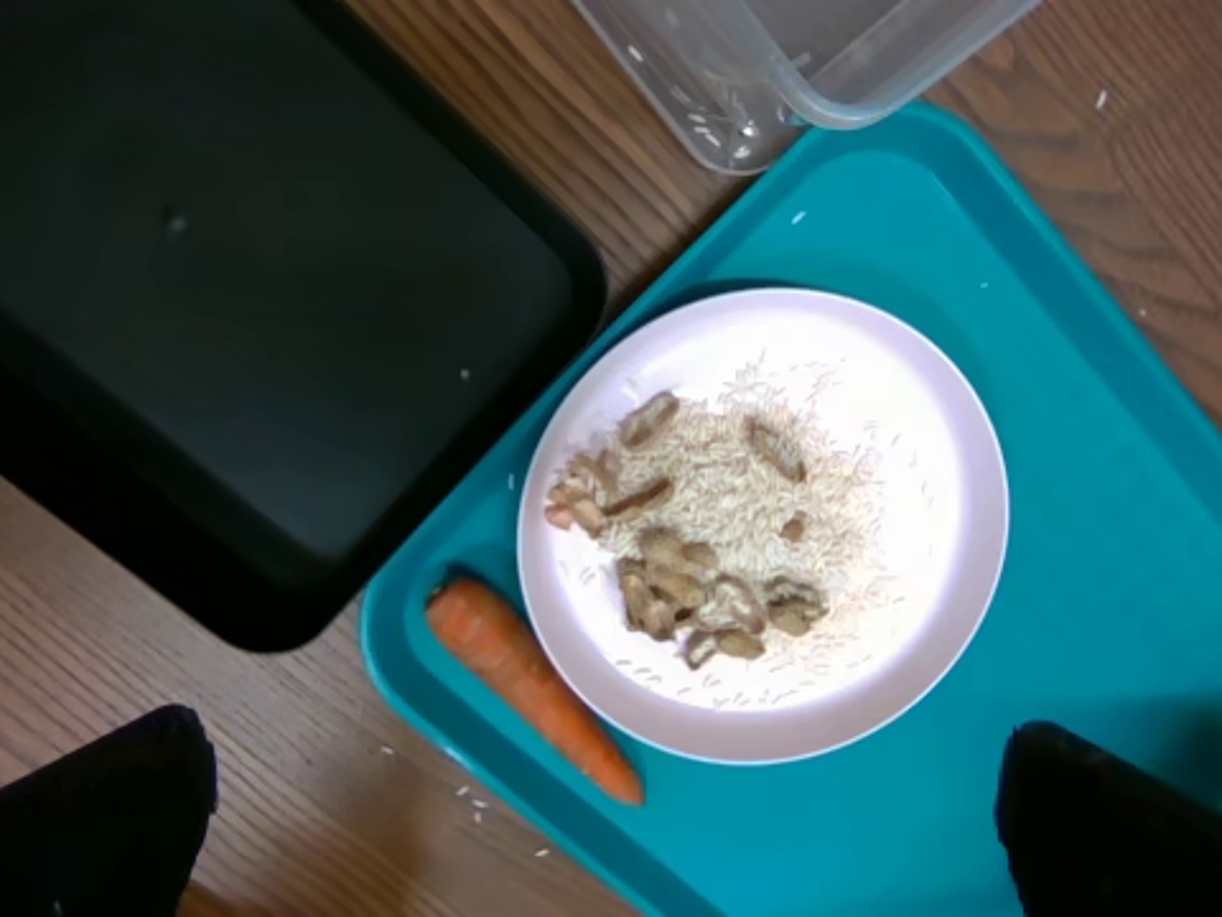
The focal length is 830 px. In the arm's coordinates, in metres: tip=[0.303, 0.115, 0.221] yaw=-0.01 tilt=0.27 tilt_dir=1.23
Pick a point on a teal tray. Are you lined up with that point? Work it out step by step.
Teal tray: pixel (1174, 638)
Where the gripper would land: (554, 434)
Error right in the image ≈ 0.268 m
Error up in the image ≈ -0.091 m
Image right, in the arm's axes = (cos(yaw), sin(yaw)) = (cos(-0.01), sin(-0.01)) = (1.000, -0.010)
Image up, in the arm's axes = (-sin(yaw), cos(yaw)) = (0.010, 1.000)
Move = error right × image right + error up × image up = 0.268 × (1.000, -0.010) + (-0.091) × (0.010, 1.000) = (0.267, -0.094) m
Goal = tip + move = (0.303, 0.115) + (0.267, -0.094) = (0.570, 0.021) m
Length of the move = √(0.267² + (-0.094)²) = 0.283 m
Lined up (within 0.02 m)? 0.283 ≥ 0.02, so no
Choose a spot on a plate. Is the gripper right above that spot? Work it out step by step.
Plate: pixel (800, 347)
Where the gripper would land: (554, 434)
Error right in the image ≈ 0.092 m
Error up in the image ≈ 0.032 m
Image right, in the arm's axes = (cos(yaw), sin(yaw)) = (cos(-0.01), sin(-0.01)) = (1.000, -0.010)
Image up, in the arm's axes = (-sin(yaw), cos(yaw)) = (0.010, 1.000)
Move = error right × image right + error up × image up = 0.092 × (1.000, -0.010) + 0.032 × (0.010, 1.000) = (0.092, 0.031) m
Goal = tip + move = (0.303, 0.115) + (0.092, 0.031) = (0.395, 0.146) m
Length of the move = √(0.092² + 0.031²) = 0.097 m
Lined up (within 0.02 m)? 0.097 ≥ 0.02, so no
